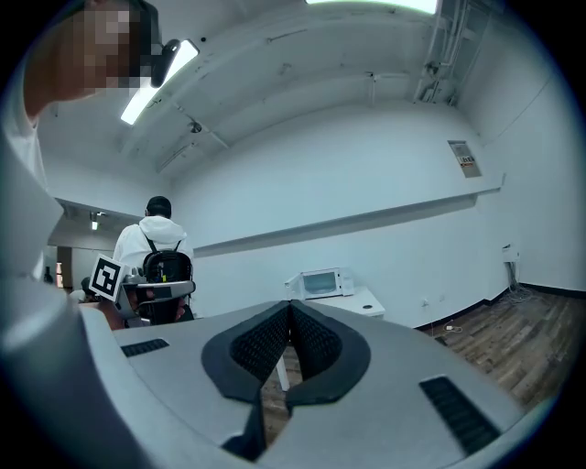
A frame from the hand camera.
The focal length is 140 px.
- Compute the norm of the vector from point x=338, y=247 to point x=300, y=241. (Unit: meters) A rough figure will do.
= 0.4
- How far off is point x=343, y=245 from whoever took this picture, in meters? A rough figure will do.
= 1.5
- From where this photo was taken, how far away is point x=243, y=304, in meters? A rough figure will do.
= 1.8
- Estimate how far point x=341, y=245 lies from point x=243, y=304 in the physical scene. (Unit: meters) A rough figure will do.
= 1.5
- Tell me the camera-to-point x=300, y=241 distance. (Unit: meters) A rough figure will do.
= 1.6
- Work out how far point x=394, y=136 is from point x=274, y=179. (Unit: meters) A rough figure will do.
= 1.6
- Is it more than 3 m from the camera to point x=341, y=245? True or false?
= False
